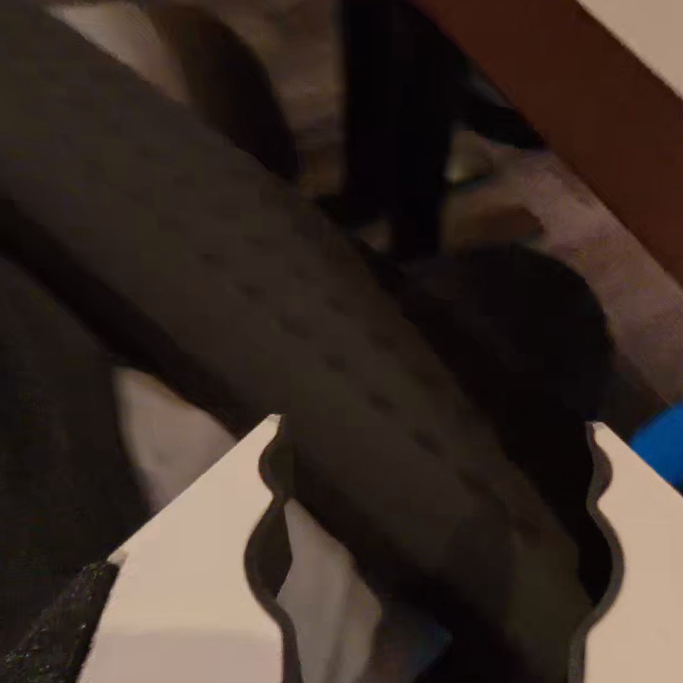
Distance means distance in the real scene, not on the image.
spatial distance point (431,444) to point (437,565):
3.6 cm
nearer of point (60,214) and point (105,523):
point (105,523)
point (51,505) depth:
15.2 cm
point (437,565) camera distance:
14.6 cm
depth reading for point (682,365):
105.8 cm
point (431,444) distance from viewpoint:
16.9 cm
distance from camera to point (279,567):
10.1 cm
